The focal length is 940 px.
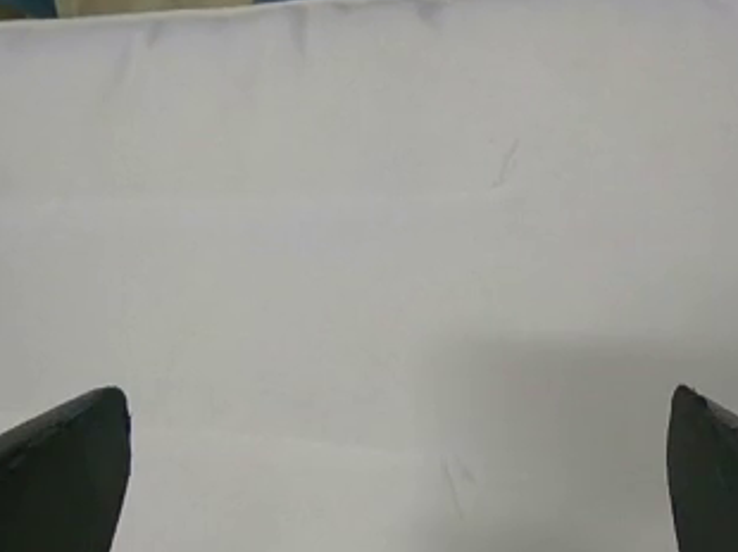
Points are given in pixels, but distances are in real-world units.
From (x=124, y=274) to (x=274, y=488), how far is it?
83 mm

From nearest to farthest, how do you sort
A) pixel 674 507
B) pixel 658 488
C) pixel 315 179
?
pixel 674 507 < pixel 658 488 < pixel 315 179

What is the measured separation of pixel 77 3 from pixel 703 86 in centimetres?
27.7

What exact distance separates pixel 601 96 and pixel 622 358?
6.7 cm

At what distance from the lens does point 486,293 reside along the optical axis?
0.230 metres

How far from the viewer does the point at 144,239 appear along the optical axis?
0.920 ft

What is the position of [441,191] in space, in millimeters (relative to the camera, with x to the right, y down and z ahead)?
(19, -22, 243)

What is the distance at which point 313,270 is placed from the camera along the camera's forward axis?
253 mm

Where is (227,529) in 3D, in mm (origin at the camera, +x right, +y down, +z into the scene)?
(-36, 65, 242)

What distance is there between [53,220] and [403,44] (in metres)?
0.123

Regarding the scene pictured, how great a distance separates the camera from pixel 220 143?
279 mm

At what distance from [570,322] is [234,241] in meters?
0.100

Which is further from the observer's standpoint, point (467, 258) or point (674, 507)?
point (467, 258)

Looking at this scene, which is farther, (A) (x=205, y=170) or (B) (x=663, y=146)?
(A) (x=205, y=170)

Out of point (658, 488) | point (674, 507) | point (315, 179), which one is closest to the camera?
point (674, 507)

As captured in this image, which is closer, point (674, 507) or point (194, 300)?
point (674, 507)

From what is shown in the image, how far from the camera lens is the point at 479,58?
251mm

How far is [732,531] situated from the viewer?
0.371 ft

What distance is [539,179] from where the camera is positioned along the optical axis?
233mm

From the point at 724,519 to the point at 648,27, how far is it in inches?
6.07

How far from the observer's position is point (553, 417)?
0.215 metres

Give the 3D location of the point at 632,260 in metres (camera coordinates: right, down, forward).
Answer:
(0.062, -0.004, 0.218)

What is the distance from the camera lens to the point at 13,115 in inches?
12.60
